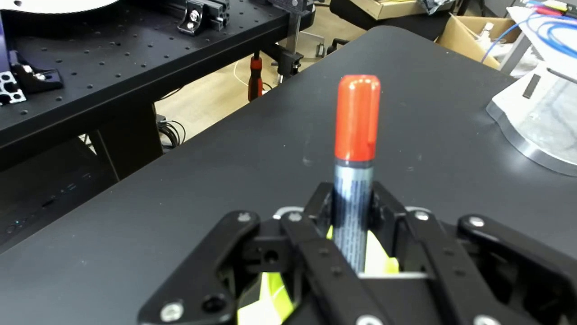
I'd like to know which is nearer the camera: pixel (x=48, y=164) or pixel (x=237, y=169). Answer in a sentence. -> Between pixel (x=48, y=164) and pixel (x=237, y=169), the lens is nearest to pixel (x=237, y=169).
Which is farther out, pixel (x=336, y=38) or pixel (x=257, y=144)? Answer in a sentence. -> Comparing pixel (x=336, y=38) with pixel (x=257, y=144), the object at greater depth is pixel (x=336, y=38).
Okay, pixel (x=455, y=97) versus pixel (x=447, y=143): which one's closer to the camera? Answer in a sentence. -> Comparing pixel (x=455, y=97) and pixel (x=447, y=143), the smaller distance from the camera belongs to pixel (x=447, y=143).
